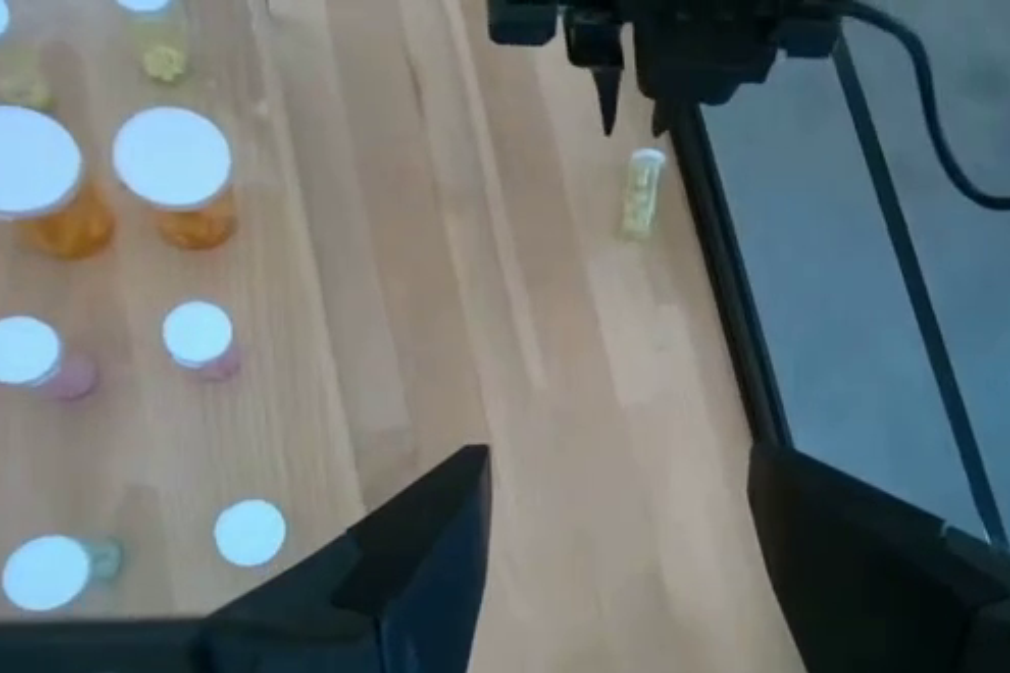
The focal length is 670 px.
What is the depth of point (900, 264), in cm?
169.9
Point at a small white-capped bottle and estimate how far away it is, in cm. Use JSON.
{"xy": [21, 355], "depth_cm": 25.3}
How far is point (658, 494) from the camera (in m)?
0.45
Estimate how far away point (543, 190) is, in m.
0.47
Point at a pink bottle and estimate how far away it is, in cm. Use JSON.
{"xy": [203, 349], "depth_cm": 27.6}
